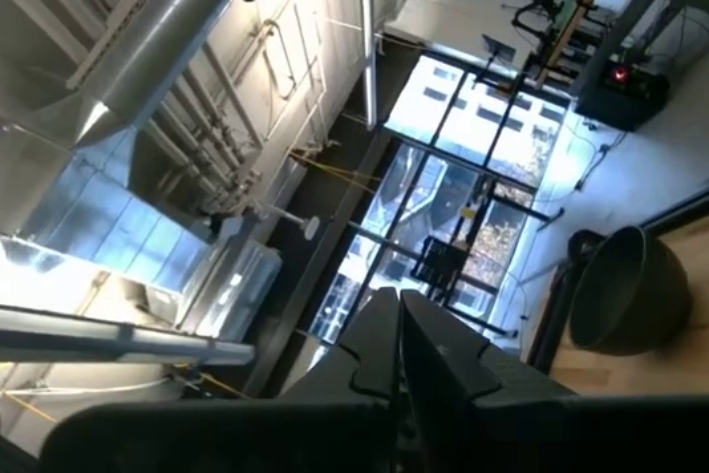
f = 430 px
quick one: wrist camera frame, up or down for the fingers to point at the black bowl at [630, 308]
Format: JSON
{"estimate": "down"}
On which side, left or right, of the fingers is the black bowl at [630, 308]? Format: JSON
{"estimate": "right"}
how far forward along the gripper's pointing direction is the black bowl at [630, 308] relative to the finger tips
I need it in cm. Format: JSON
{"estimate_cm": 26.0}
